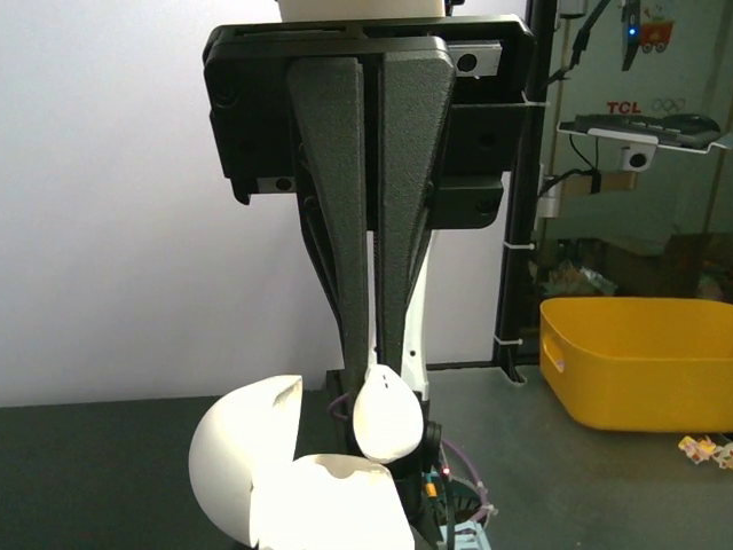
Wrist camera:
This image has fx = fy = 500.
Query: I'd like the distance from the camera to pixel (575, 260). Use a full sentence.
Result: The depth of pixel (575, 260) is 300.6 cm.
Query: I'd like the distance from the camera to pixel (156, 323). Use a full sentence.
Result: The depth of pixel (156, 323) is 73.6 cm.
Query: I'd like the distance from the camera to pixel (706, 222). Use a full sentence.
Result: The depth of pixel (706, 222) is 285.3 cm.
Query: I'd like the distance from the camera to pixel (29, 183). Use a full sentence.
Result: The depth of pixel (29, 183) is 65.0 cm.
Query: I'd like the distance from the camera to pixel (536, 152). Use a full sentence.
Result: The depth of pixel (536, 152) is 72.6 cm.
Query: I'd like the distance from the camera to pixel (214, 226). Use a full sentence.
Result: The depth of pixel (214, 226) is 70.8 cm.
